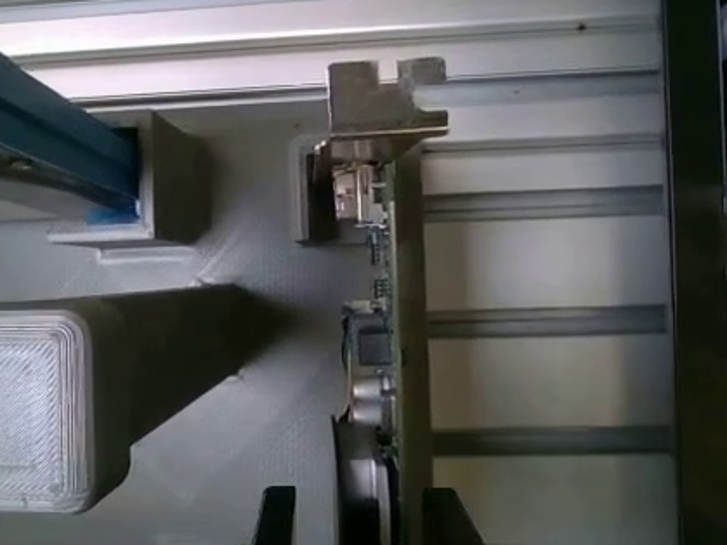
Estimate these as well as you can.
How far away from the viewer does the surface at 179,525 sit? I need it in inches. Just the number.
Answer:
9.0
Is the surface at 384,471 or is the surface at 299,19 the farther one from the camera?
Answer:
surface at 299,19
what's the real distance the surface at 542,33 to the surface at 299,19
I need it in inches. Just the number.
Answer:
3.3
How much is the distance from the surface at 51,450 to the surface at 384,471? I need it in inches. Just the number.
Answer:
2.5
